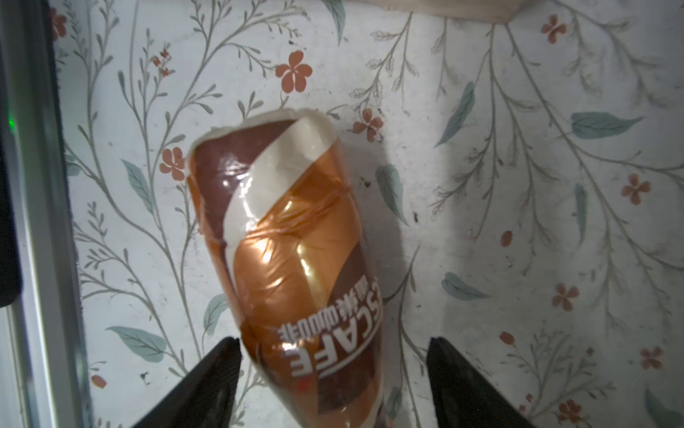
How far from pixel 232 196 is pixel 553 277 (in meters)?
0.157

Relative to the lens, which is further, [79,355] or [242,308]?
[79,355]

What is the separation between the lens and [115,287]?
13.4 centimetres

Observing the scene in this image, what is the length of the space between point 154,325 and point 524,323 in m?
0.198

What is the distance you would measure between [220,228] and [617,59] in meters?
0.196

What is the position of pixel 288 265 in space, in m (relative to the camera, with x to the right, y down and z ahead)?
(-0.015, 0.014, 0.071)

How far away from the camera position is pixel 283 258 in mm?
71

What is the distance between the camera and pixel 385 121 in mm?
128

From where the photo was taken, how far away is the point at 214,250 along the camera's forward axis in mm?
75

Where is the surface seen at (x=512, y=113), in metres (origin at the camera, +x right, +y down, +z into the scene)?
(0.086, -0.048, 0.128)

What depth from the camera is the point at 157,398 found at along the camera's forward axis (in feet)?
0.448

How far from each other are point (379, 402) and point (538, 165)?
0.130 metres

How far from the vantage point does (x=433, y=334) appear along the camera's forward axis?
13.4 centimetres

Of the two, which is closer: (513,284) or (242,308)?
(242,308)

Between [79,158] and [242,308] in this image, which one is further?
[79,158]

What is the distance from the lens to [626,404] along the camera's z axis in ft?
0.443

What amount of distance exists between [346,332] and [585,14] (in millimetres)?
180

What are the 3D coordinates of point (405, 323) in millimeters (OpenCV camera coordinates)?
(33, 54, 133)

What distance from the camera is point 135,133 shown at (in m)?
0.129

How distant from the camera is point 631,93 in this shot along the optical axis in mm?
127

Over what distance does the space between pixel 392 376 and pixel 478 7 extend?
174 millimetres
